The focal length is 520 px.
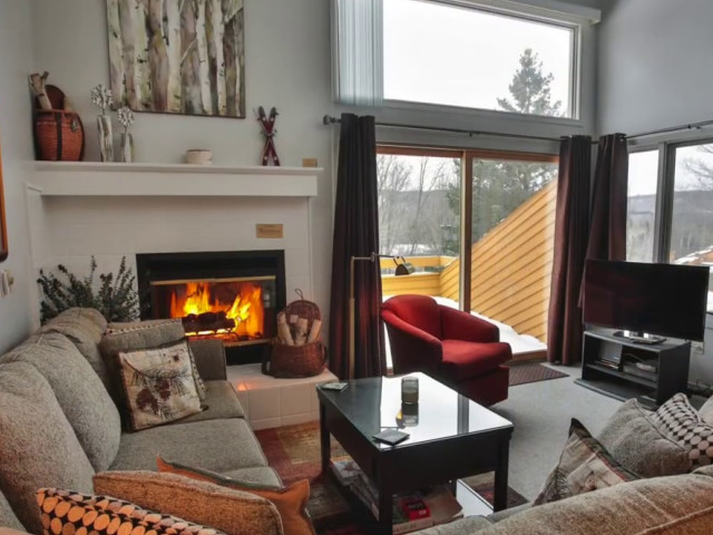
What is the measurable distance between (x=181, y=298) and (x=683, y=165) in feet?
13.4

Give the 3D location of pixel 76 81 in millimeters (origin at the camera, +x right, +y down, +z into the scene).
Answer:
(-1745, -1161, 3364)

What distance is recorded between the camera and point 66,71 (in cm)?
334

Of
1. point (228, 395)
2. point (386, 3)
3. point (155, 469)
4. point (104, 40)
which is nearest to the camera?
point (155, 469)

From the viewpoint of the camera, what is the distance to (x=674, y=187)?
4.18m

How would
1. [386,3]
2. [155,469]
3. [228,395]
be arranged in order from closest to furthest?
[155,469] < [228,395] < [386,3]

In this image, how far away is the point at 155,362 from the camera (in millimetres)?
2424

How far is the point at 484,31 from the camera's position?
4498 millimetres

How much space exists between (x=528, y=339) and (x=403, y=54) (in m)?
2.87

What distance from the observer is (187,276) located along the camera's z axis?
366cm

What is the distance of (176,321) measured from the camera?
111 inches

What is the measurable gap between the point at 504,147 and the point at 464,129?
1.49 feet

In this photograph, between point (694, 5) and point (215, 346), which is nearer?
point (215, 346)

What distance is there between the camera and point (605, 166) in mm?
4434

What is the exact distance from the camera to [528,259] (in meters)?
4.86

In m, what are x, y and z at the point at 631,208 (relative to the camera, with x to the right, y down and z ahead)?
(2.50, -0.53, 4.53)

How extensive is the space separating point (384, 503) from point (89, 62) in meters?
3.17

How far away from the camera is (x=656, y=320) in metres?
3.69

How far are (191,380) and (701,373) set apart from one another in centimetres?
378

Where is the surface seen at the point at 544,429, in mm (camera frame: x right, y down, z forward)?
(1206, 1040, 3236)

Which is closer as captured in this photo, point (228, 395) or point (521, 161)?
point (228, 395)

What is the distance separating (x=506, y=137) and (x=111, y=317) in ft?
11.2

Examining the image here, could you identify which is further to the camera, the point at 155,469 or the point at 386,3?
the point at 386,3
